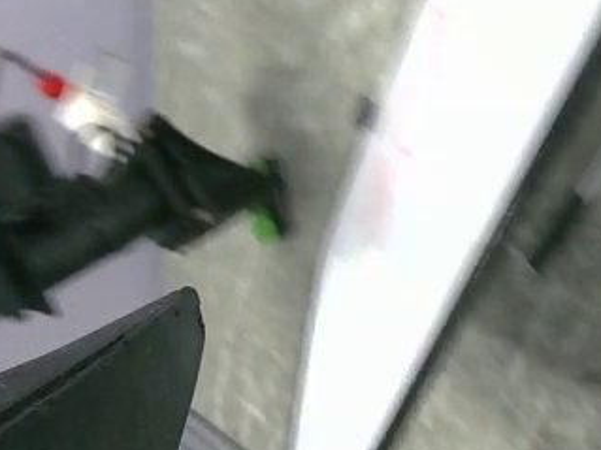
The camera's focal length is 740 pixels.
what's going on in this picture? it's a blurry, tilted view of a black robotic-looking tool over a mottled grey surface, with a long bright white strip running across it.
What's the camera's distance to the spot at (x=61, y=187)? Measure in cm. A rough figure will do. ~53 cm.
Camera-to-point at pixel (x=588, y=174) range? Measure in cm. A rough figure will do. ~38 cm.
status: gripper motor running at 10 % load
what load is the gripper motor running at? the gripper motor is running at 10 % load.
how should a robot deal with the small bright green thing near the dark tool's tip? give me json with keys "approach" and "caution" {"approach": "get a sharper view first, then move in slowly and grip gently", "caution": "the dark tool is right next to it, so avoid bumping it"}
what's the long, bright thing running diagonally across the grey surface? a white strip or panel
